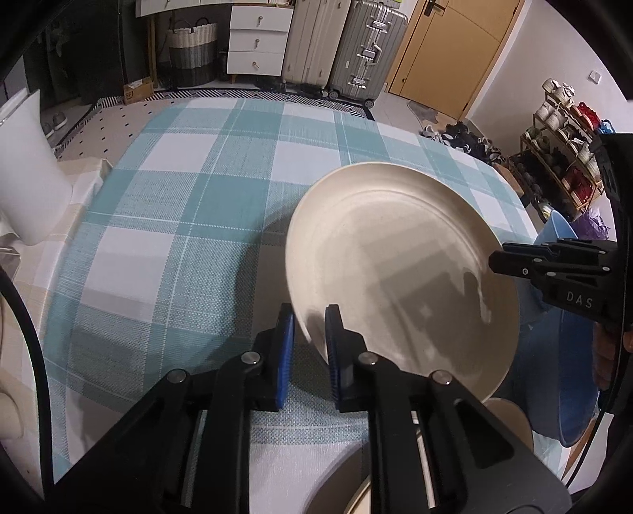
depth at the surface at (482,115) (centimetres):
210.5
lens-to-large cream plate at (396,269) distance (centimetres):
18.5
the surface at (465,70) camera distance (centimetres):
175.2
the surface at (318,50) compared to the surface at (414,369), nearer:
surface at (414,369)
camera-nearest of the surface at (302,394) and the surface at (260,384):
surface at (260,384)
est. distance the surface at (414,369) to the large cream plate at (396,269) (centimetres):
8.0
d(the surface at (465,70), the surface at (482,115)) (centimetres):
63.8
